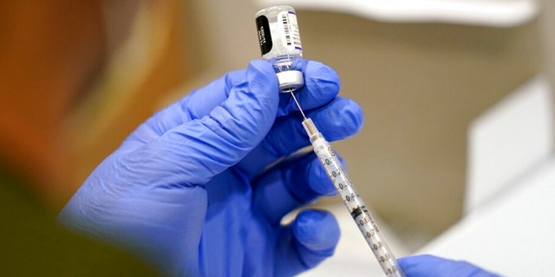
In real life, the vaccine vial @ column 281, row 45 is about 1.3 inches long.
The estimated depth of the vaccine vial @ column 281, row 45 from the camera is 13.1 inches.
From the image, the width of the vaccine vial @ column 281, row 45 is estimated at 0.6 inches.
